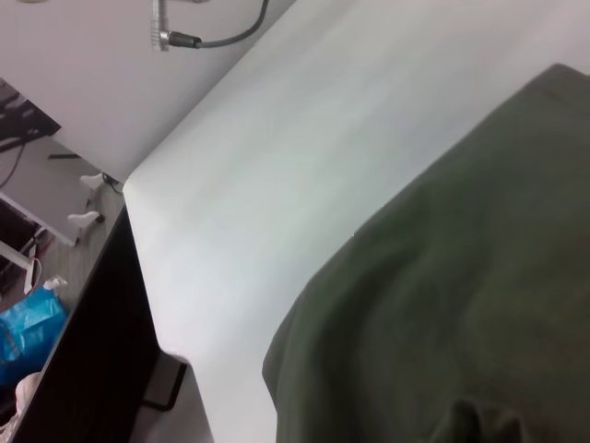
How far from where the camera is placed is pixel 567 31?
363 millimetres

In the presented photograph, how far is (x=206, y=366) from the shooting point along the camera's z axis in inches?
15.51

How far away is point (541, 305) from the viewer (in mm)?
226

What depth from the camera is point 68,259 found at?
3.018 metres

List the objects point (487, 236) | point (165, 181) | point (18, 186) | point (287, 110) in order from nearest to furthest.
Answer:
1. point (487, 236)
2. point (287, 110)
3. point (165, 181)
4. point (18, 186)

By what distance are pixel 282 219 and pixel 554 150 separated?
23.2 cm

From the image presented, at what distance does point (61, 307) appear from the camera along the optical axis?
2.493 meters

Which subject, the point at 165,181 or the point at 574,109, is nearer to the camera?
the point at 574,109

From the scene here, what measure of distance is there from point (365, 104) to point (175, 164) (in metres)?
0.298

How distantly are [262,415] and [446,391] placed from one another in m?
0.133

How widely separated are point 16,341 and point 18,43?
1927 millimetres

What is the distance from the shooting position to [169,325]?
462 millimetres

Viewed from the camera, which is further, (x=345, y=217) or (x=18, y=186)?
(x=18, y=186)

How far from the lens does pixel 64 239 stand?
306.4 centimetres

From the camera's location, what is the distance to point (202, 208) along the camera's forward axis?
557mm

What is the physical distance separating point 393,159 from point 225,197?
7.77 inches

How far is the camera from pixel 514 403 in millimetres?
216

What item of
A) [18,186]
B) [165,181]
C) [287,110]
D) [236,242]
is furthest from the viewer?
[18,186]

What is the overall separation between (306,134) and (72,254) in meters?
2.823

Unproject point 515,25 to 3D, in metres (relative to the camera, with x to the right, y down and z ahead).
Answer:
(0.154, -0.142, 0.403)

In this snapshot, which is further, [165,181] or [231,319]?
[165,181]

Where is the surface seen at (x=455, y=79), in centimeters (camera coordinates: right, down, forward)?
(11.4, -10.5, 41.0)

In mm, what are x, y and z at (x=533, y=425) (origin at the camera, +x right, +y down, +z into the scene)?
(87, 75, 210)
